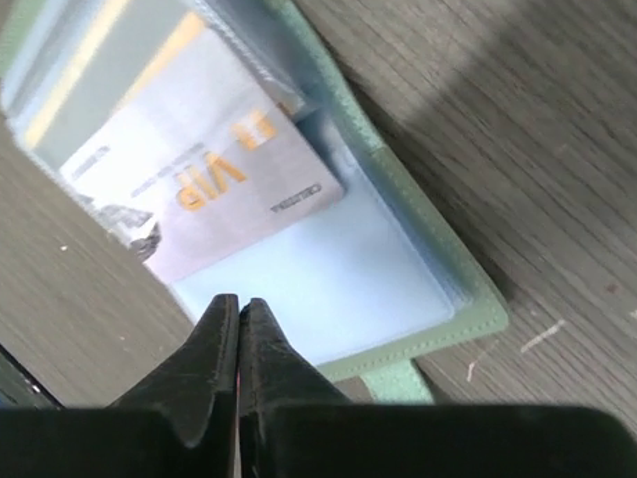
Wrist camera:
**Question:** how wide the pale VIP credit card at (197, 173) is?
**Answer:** Just about 5.3 cm.

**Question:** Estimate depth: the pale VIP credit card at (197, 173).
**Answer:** The pale VIP credit card at (197, 173) sits about 16.9 cm away.

